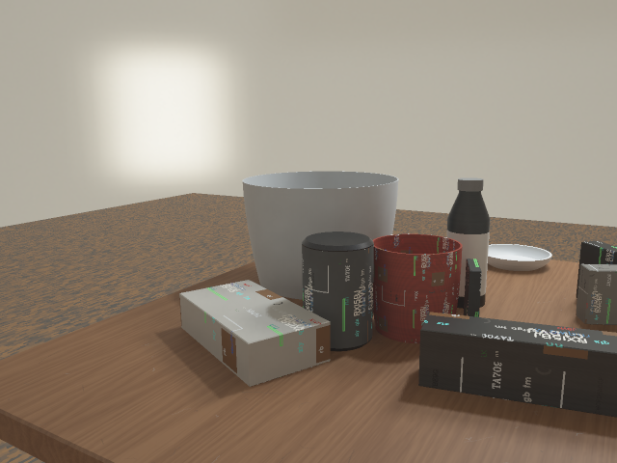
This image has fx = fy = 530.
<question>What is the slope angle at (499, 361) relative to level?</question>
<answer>90°</answer>
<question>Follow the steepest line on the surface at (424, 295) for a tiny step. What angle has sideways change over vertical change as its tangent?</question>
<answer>2°</answer>
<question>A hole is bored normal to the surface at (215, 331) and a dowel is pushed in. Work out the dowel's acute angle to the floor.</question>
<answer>0°</answer>
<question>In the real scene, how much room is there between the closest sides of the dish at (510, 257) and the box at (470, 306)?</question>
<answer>0.23 meters</answer>
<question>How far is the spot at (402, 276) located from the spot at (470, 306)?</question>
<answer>0.08 meters</answer>
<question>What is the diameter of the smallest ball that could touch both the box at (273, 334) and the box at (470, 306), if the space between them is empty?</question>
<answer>0.15 meters</answer>
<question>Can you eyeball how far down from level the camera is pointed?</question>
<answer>12°</answer>
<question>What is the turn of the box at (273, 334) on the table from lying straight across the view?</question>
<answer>56°</answer>
